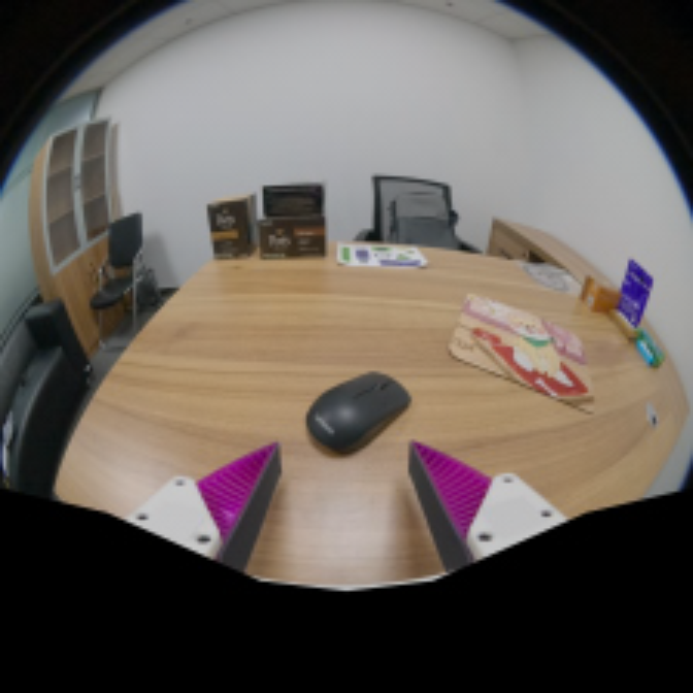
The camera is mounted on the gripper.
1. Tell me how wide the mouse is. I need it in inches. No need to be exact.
2
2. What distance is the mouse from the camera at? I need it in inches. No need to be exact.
9
